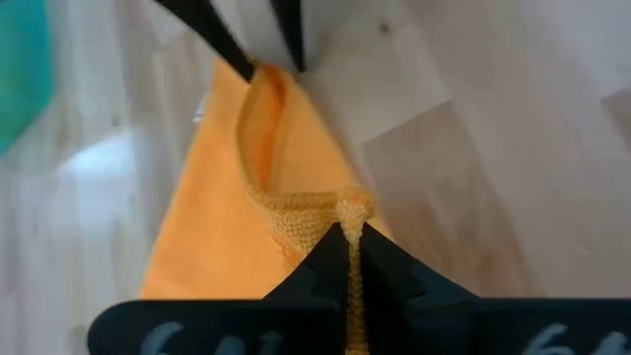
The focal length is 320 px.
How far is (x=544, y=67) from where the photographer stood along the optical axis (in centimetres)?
12.6

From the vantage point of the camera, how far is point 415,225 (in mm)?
143

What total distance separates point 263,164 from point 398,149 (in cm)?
6.9

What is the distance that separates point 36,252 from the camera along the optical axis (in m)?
0.324

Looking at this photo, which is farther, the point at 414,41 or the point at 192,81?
the point at 192,81

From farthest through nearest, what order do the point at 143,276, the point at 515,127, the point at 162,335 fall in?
the point at 143,276, the point at 515,127, the point at 162,335

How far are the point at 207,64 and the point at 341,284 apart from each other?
0.693ft

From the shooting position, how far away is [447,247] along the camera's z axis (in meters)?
0.135

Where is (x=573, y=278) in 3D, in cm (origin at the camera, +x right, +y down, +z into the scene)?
(9.1, 3.5, 11.3)

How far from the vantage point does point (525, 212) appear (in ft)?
0.404

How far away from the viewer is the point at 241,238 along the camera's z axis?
0.599 ft

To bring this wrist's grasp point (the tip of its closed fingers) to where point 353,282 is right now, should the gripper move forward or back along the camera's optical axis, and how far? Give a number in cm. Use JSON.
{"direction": "back", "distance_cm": 2.1}

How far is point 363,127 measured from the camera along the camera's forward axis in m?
0.161

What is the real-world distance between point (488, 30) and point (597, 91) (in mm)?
49

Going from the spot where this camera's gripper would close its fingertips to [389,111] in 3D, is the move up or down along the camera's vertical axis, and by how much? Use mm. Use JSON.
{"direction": "up", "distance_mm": 53}

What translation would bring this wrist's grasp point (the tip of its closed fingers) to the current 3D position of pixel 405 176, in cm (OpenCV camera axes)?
(3.0, -2.1, 3.8)

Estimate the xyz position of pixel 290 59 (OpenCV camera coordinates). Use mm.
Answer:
(-17, -72, 189)

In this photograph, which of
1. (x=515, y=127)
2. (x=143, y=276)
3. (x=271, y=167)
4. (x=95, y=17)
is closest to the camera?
(x=515, y=127)

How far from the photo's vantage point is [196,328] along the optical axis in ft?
0.117

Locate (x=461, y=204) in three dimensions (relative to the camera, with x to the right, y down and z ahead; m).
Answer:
(0.061, 0.010, 0.135)

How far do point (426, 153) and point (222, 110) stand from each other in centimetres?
12.8

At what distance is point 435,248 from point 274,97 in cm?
11.2

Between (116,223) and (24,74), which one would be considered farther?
(24,74)

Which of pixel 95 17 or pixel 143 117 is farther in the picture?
pixel 95 17

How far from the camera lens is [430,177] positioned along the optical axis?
5.61 inches

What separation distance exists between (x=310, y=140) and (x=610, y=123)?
122 mm

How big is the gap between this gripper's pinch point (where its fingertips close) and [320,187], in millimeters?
54
